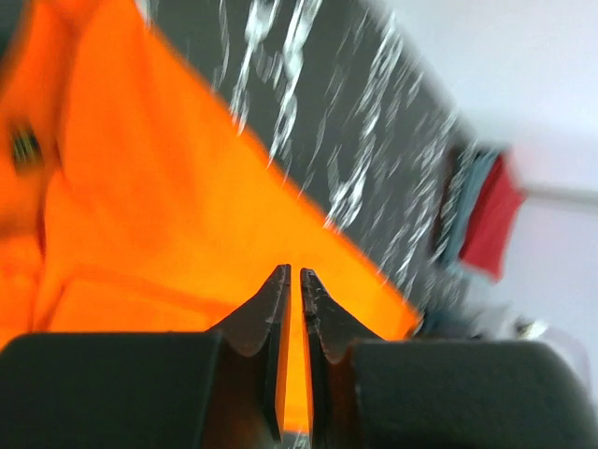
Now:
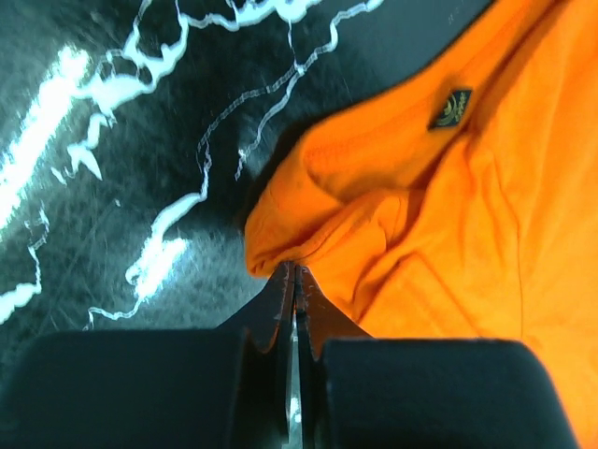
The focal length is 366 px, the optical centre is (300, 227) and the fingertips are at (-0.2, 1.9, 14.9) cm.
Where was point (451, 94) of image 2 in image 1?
[17, 137]
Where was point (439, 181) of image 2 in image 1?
[54, 213]
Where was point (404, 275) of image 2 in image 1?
[72, 296]
